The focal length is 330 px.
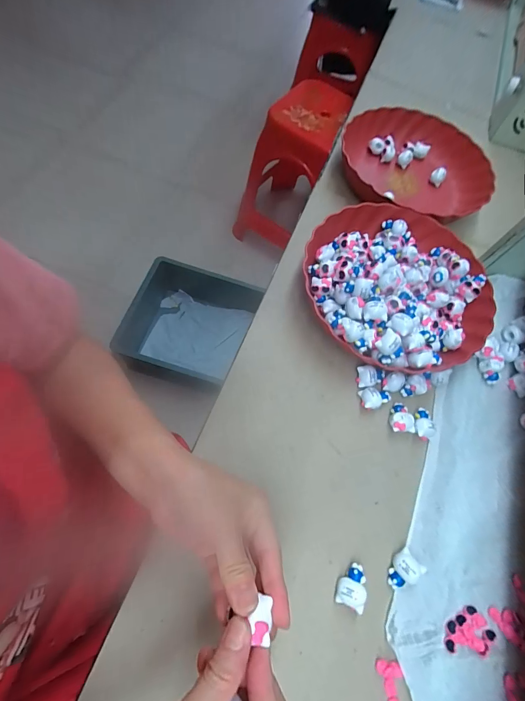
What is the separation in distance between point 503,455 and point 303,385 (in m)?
0.23

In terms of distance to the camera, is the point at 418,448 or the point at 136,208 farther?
the point at 136,208

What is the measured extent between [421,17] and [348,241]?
703mm

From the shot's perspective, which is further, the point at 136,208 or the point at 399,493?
the point at 136,208

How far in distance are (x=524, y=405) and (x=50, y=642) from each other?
1.722 feet

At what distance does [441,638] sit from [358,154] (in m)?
0.64

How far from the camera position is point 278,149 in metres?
1.01

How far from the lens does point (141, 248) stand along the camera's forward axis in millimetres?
1716

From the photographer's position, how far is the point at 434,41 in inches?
27.71

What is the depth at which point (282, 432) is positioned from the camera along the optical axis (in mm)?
384

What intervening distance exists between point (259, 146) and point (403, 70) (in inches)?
17.41

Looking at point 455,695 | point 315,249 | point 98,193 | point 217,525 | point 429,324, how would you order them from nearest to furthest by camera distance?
point 217,525 < point 455,695 < point 429,324 < point 315,249 < point 98,193

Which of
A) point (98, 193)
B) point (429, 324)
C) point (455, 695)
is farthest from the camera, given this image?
point (98, 193)

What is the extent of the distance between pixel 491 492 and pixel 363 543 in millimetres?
148

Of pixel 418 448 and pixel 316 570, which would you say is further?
pixel 418 448

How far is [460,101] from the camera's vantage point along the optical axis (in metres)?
0.70

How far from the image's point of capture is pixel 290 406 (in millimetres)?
393

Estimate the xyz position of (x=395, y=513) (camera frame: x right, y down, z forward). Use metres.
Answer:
(0.138, 0.169, 0.347)

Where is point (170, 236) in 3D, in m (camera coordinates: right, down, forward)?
(-0.462, -0.573, 1.676)

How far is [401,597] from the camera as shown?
0.31 metres

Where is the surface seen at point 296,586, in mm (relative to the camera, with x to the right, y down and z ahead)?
(33, 230, 325)

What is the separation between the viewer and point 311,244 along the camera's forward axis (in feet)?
1.42

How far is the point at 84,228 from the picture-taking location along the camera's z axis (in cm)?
161.1
